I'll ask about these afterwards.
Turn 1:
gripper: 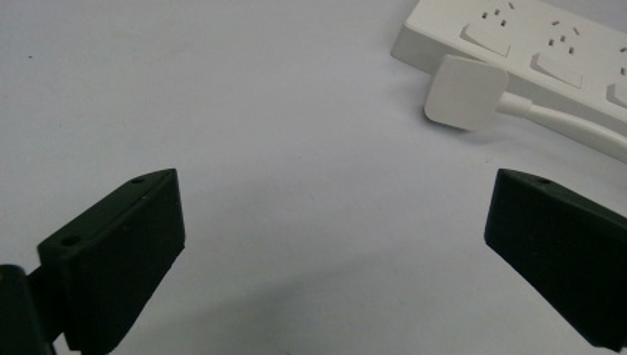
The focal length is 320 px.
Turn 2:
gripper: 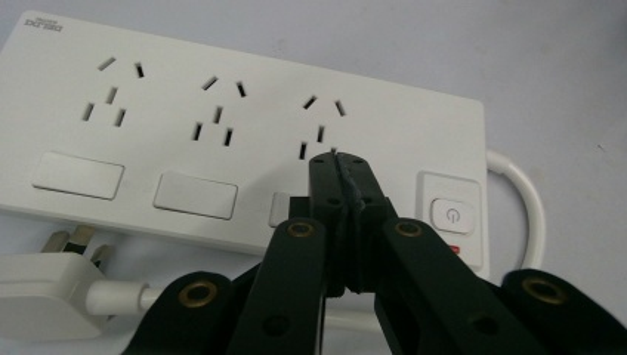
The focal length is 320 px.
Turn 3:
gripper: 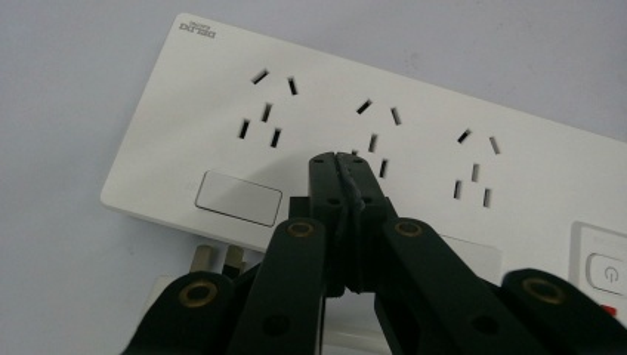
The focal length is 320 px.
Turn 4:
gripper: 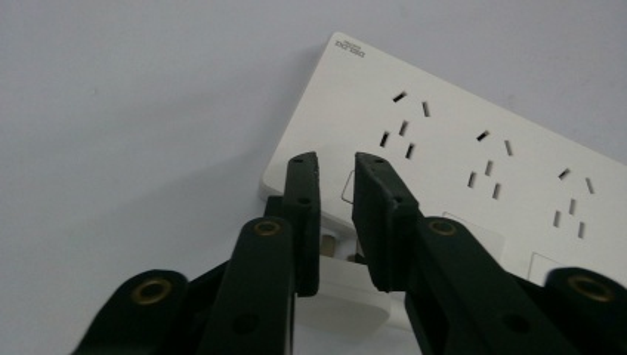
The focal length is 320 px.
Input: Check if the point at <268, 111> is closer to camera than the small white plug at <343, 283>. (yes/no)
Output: no
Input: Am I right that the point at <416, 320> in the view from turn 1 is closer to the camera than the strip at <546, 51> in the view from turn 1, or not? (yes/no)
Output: yes
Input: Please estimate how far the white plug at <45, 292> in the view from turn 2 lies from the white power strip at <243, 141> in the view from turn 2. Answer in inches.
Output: 3 inches
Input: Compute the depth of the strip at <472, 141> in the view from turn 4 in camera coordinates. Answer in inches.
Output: 6 inches
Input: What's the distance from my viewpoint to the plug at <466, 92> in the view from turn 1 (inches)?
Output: 7 inches
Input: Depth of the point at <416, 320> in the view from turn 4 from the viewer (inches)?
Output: 3 inches
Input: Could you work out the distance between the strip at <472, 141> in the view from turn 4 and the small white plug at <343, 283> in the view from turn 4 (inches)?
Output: 4 inches
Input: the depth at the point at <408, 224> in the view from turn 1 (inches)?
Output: 6 inches
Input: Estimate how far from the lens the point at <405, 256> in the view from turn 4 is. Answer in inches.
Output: 3 inches
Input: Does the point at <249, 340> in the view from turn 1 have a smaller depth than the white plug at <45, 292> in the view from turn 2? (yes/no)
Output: no
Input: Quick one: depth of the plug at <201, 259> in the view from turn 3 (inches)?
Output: 5 inches
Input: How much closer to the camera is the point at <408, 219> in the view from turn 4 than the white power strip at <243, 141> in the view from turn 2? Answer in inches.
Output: 2 inches
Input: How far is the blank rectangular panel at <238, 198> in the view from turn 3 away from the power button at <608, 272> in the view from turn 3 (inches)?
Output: 6 inches
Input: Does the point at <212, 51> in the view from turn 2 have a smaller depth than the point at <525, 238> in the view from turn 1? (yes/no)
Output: no
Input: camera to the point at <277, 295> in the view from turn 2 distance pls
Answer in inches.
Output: 2 inches
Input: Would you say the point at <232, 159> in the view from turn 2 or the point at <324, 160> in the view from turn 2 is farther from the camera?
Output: the point at <232, 159> in the view from turn 2
